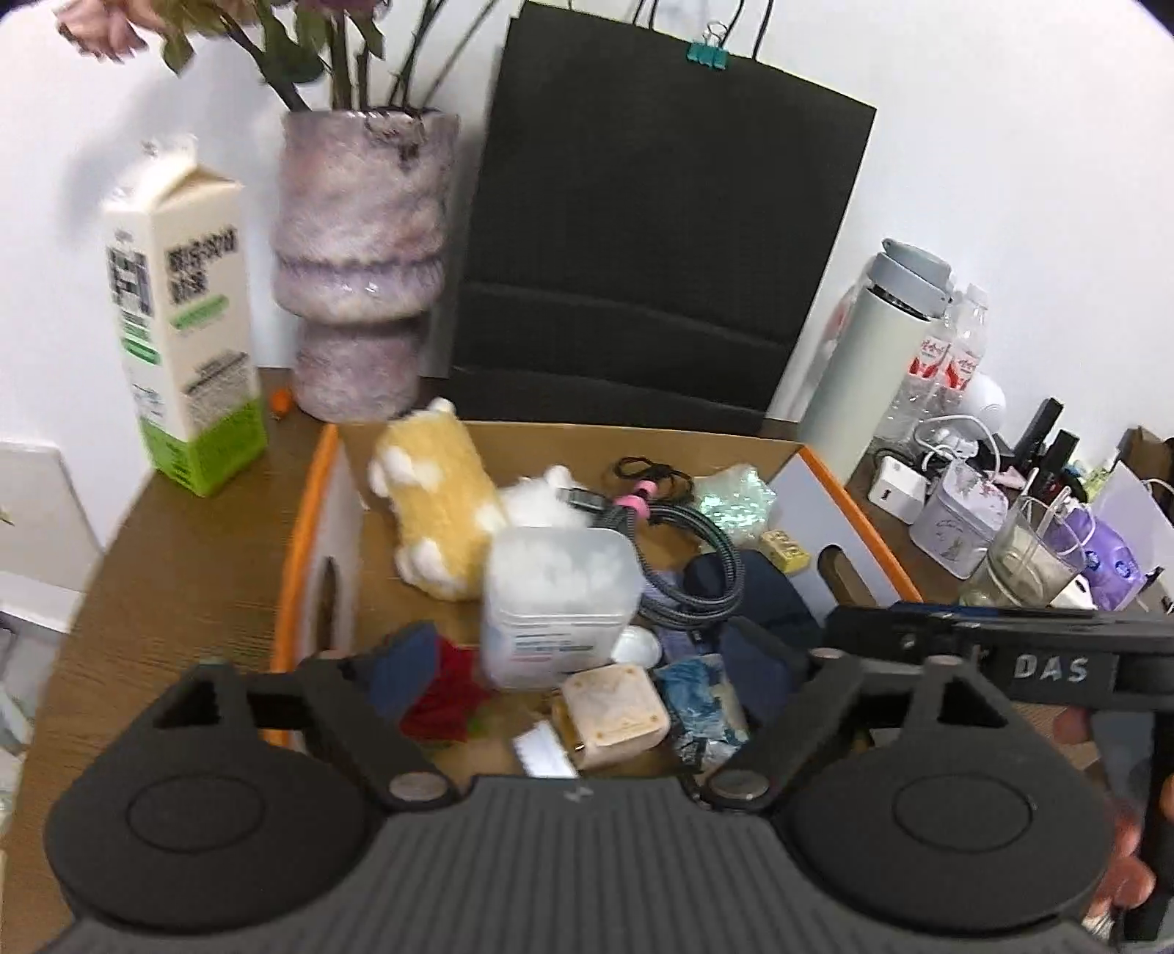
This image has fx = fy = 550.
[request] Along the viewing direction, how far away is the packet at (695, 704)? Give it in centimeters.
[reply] ~23.9 centimeters
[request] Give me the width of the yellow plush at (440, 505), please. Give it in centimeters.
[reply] ~5.6 centimeters
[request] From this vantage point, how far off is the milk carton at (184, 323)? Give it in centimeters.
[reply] ~24.4 centimeters
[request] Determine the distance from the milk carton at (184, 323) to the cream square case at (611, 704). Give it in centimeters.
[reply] ~30.8 centimeters
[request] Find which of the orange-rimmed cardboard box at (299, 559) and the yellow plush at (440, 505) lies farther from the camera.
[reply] The yellow plush
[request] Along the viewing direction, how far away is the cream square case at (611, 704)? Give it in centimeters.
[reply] ~23.3 centimeters
